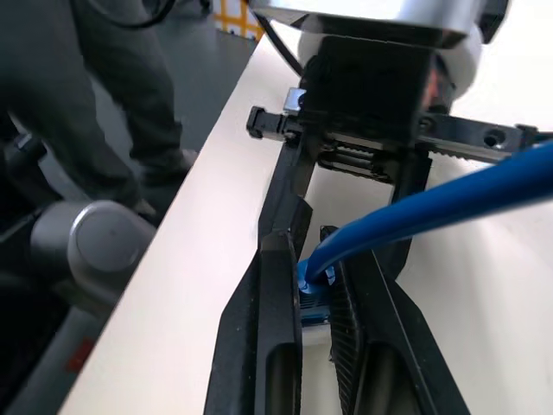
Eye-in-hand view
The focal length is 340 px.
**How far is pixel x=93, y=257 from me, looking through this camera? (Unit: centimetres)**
30.3cm

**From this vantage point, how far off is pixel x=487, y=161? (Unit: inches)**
4.6in

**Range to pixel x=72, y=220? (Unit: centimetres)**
30.1cm

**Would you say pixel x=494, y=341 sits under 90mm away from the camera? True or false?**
False

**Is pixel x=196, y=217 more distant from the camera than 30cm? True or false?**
False

